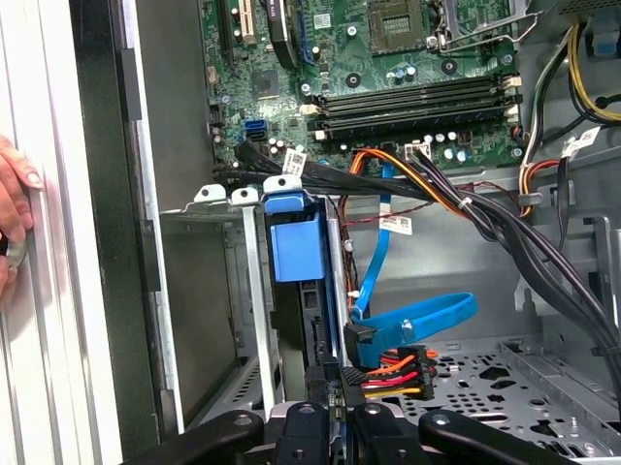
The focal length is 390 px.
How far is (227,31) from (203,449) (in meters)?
0.31

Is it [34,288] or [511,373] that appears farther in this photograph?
[34,288]

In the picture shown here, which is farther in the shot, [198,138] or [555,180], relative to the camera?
[198,138]

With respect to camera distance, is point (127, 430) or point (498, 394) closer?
point (127, 430)

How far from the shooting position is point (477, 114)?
28.5cm

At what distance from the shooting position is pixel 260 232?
0.18m

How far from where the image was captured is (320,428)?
98 mm

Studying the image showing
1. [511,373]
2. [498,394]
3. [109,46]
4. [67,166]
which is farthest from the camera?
[67,166]

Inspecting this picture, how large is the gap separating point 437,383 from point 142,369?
19.5 centimetres

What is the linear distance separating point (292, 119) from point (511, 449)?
273 mm

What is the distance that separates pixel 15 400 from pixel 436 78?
481 millimetres

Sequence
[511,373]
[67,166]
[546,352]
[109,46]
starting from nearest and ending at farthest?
[109,46] → [511,373] → [546,352] → [67,166]

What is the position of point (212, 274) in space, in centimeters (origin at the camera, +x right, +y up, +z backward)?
(-7.3, -2.9, -29.5)

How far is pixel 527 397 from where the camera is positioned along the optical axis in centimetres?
22.9

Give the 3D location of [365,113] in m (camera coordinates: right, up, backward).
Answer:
(0.045, 0.096, -0.301)

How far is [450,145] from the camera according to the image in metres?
0.30

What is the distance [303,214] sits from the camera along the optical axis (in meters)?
0.18

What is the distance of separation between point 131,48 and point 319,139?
15.5 cm

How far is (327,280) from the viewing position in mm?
180

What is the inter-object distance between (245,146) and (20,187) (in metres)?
0.24

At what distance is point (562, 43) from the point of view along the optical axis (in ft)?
0.93

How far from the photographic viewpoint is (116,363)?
16.7 centimetres

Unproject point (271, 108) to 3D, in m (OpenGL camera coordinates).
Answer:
(-0.030, 0.105, -0.316)
